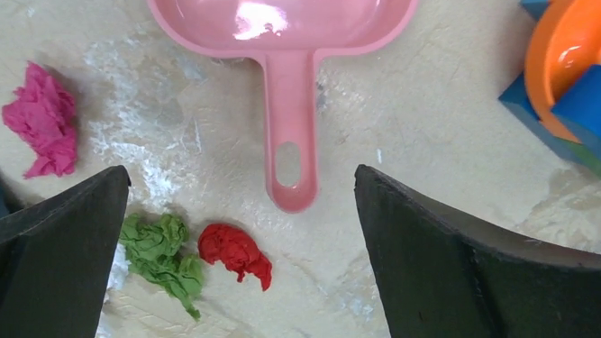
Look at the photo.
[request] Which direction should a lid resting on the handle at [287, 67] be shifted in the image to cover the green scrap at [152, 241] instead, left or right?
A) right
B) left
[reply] B)
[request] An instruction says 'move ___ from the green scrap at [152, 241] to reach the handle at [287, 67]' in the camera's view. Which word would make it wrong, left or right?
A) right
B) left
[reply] B)
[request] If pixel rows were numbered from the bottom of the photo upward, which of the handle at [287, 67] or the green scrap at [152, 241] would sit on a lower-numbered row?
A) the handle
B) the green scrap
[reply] B)
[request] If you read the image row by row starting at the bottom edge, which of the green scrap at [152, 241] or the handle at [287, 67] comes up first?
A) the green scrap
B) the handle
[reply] A)
